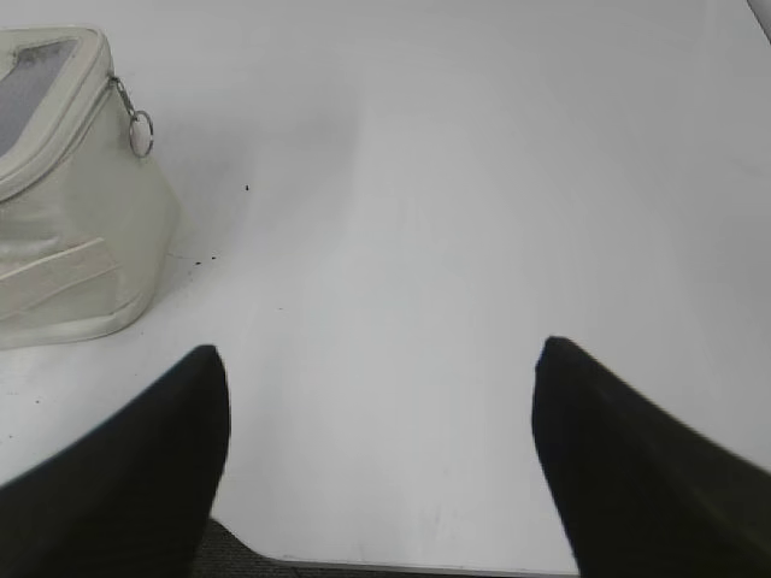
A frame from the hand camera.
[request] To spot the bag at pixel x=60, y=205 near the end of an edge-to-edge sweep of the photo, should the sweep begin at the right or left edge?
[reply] Right.
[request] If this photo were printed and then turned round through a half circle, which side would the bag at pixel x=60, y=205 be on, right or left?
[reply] Right.
